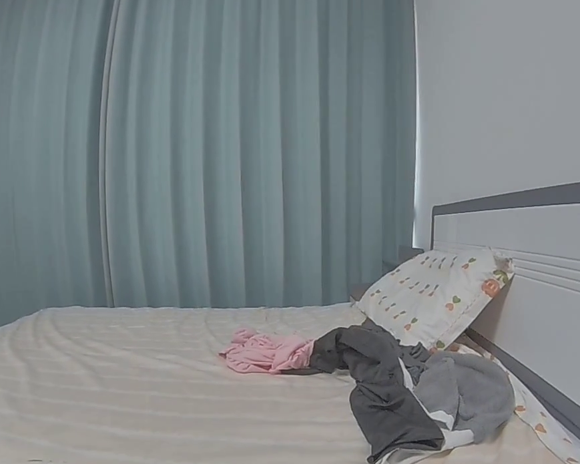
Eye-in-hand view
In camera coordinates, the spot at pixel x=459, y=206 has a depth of 1.22m.
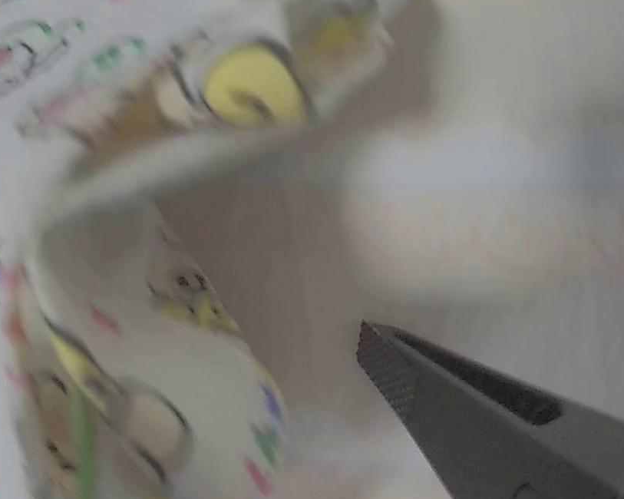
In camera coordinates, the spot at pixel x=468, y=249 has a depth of 0.10m.
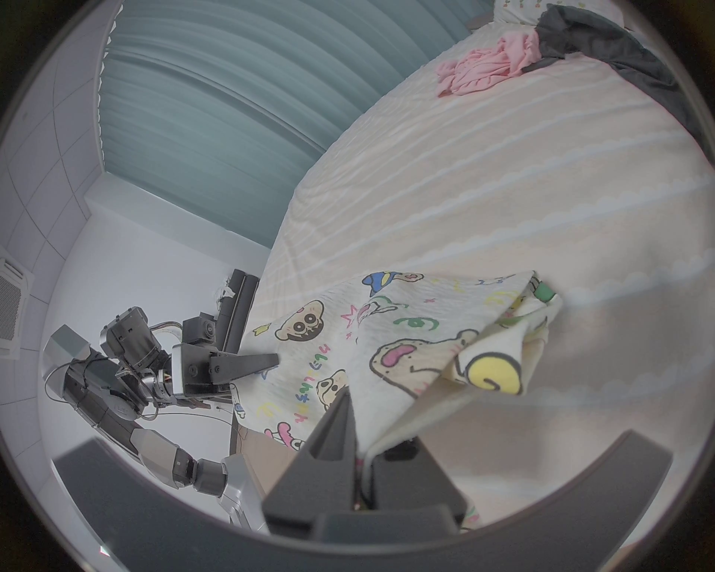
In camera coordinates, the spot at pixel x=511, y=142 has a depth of 0.18m.
